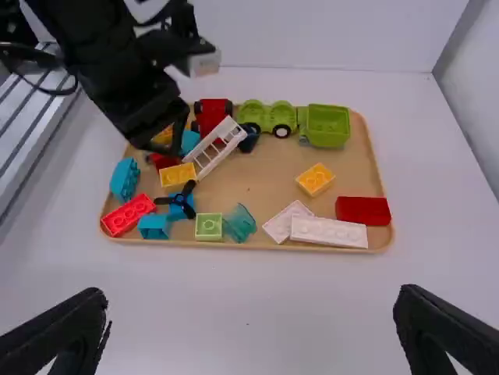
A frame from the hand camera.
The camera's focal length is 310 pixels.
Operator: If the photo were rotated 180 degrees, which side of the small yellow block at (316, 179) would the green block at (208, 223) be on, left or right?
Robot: right
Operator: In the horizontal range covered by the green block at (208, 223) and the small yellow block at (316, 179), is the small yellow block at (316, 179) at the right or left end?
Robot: right
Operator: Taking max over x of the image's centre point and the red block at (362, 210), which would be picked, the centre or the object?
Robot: the object
